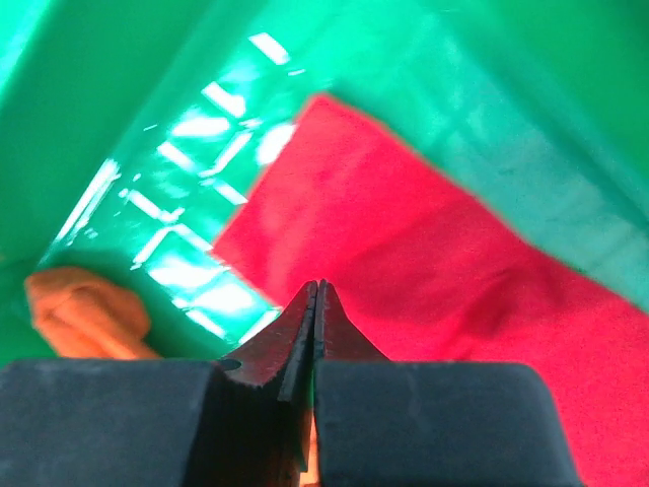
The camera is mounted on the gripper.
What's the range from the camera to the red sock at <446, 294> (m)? roughly 0.16 metres
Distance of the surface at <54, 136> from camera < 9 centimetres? no
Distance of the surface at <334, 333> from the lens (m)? roughly 0.09 metres
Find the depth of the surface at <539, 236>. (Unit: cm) roughly 16 centimetres
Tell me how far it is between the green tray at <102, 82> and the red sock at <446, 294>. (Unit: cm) roughly 14 centimetres
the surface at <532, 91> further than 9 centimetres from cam yes
